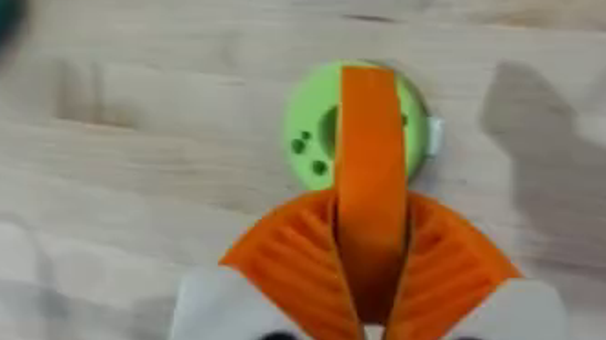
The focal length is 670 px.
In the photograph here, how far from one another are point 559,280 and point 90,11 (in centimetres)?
38.1

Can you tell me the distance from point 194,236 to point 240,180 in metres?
0.057

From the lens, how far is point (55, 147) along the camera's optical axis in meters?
0.540

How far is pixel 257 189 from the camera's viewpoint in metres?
0.463

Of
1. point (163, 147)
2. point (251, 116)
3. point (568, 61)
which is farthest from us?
point (163, 147)

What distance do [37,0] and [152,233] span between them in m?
0.203

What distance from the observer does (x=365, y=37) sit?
0.420 meters

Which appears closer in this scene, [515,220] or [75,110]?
[515,220]

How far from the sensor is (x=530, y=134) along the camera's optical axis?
38.0 cm

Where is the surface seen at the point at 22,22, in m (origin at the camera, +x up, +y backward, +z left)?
(0.116, -0.545, 0.218)

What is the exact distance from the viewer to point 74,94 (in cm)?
52.8

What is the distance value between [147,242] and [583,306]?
0.307m

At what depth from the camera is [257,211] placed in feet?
1.522

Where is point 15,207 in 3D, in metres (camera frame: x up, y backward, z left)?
(-0.030, -0.563, 0.231)

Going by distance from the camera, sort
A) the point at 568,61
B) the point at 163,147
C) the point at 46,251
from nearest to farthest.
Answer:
the point at 568,61 < the point at 163,147 < the point at 46,251

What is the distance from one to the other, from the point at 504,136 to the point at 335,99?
0.104 metres

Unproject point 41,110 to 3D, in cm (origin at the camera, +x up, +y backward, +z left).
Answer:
(4.7, -54.4, 20.4)

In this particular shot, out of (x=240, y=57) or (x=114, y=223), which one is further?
(x=114, y=223)

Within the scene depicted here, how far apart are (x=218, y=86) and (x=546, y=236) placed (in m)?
0.239

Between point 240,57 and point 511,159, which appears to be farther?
point 240,57

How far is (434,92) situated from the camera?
15.87 inches

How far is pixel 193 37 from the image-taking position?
477mm

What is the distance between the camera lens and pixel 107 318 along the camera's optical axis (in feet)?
1.734
